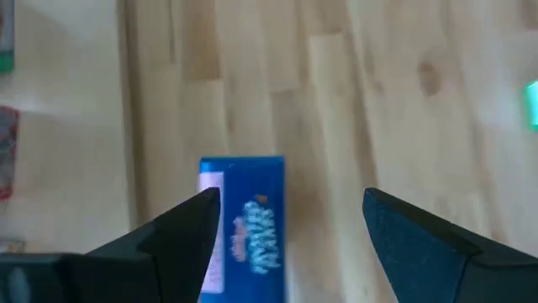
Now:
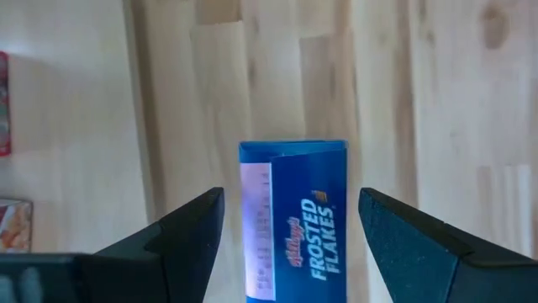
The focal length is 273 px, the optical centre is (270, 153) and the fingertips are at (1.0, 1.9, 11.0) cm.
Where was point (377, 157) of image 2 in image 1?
[344, 191]
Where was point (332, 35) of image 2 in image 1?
[297, 89]
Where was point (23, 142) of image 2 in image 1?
[23, 186]
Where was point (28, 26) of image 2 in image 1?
[38, 86]
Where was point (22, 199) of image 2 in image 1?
[15, 239]
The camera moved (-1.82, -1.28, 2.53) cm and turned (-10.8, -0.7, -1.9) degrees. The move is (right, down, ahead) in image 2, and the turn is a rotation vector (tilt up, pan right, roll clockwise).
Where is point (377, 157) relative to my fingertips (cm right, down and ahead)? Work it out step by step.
Match in image 1: (344, 191)
Lens distortion: small
With the camera's turn undone = (344, 191) rotated by (10.8, 0.7, 1.9) degrees = (346, 142)
Parallax in x = 346 - 377 = -31 px
Pixels from centre = 346 - 270 = 76 px
Depth = (focal length * move right - pixels from centre * move ahead) / parallax = (273 * (-1.82) - 76 * 2.53) / (-31) = (-496.86 - 192.28) / (-31) = -689.14 / (-31) = 22.2 cm
Right of the camera = (x - centre x) * depth / focal length = (377 - 270) * 22.2 / 273 = 8.7 cm
Down from the camera = (y - centre y) * depth / focal length = (157 - 153) * 22.2 / 273 = 0.3 cm
From the fingertips = (right, down, depth) - fingertips = (8.7, 0.3, 22.2) - (1.0, 1.9, 11.0) = (7.7, -1.6, 11.2) cm
Would closing now pinch that exact spot? no
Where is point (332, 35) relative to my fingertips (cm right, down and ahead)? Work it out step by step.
Match in image 1: (297, 89)
Lens distortion: small
With the camera's turn undone = (297, 89) rotated by (10.8, 0.7, 1.9) degrees = (305, 32)
Parallax in x = 305 - 332 = -27 px
Pixels from centre = 305 - 270 = 35 px
Depth = (focal length * move right - pixels from centre * move ahead) / parallax = (273 * (-1.82) - 35 * 2.53) / (-27) = (-496.86 - 88.55) / (-27) = -585.41 / (-27) = 21.7 cm
Right of the camera = (x - centre x) * depth / focal length = (332 - 270) * 21.7 / 273 = 4.9 cm
Down from the camera = (y - centre y) * depth / focal length = (35 - 153) * 21.7 / 273 = -9.4 cm
From the fingertips = (right, down, depth) - fingertips = (4.9, -9.4, 21.7) - (1.0, 1.9, 11.0) = (3.9, -11.3, 10.7) cm
Would closing now pinch that exact spot? no
